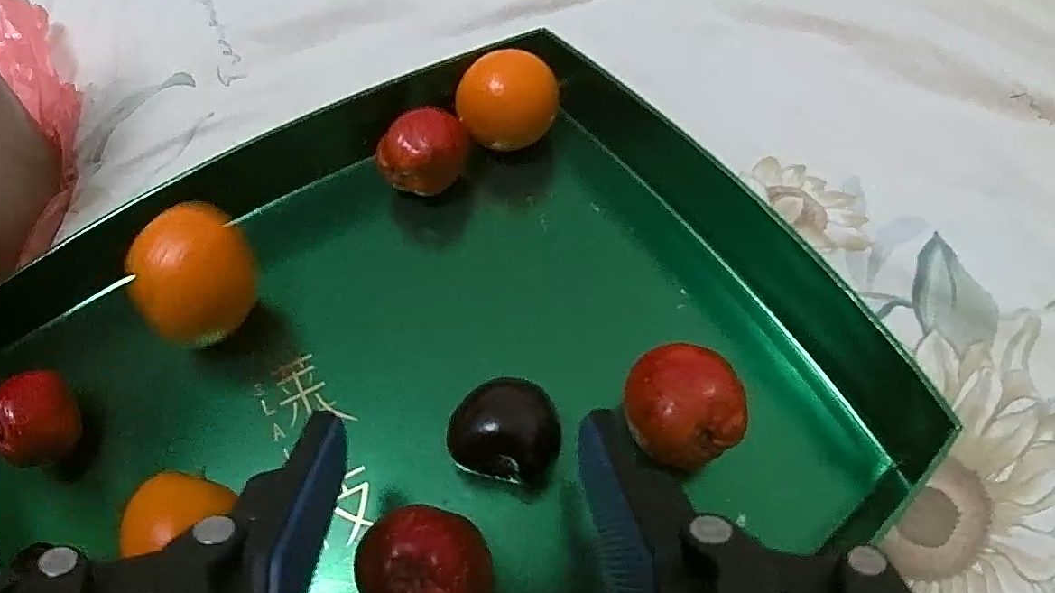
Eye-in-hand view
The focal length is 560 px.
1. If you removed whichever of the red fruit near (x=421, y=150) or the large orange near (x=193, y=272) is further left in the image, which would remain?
the red fruit
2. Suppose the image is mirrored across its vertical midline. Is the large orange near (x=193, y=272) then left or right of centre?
right
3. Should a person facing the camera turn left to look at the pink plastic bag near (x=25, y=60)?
no
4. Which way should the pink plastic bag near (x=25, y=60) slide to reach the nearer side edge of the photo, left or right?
left
